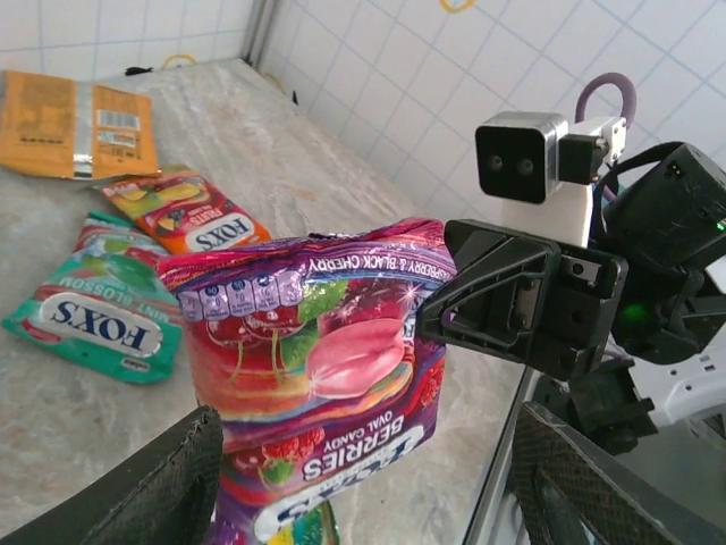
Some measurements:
depth to the orange-yellow packet at (81, 125): 0.500 metres
the surface at (339, 438) depth estimate: 0.183 metres
farther object (the surface at (663, 34) | the surface at (329, 405)): the surface at (663, 34)
camera range to the surface at (363, 221): 0.675 metres
depth of the surface at (695, 316): 0.307 metres
the orange-yellow packet at (81, 125) ↔ the surface at (695, 316) distance: 0.618 metres
